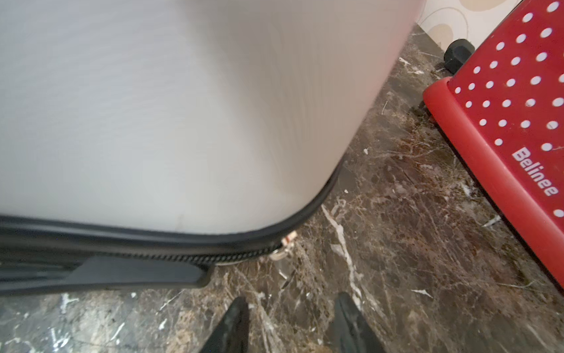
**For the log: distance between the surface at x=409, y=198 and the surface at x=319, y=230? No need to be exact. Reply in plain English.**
They're about 10 centimeters apart.

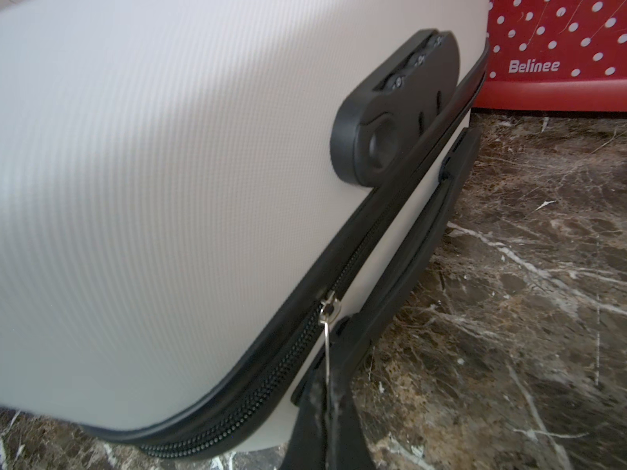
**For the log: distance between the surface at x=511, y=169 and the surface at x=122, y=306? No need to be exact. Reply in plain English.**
They're about 32 centimeters apart.

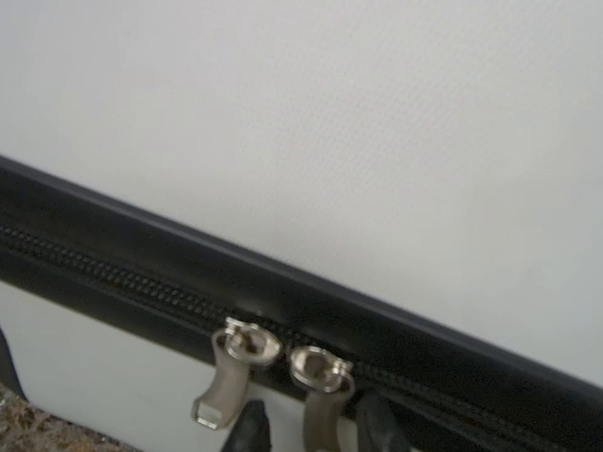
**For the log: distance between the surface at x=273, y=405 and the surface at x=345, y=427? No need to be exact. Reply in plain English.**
They're about 2 centimeters apart.

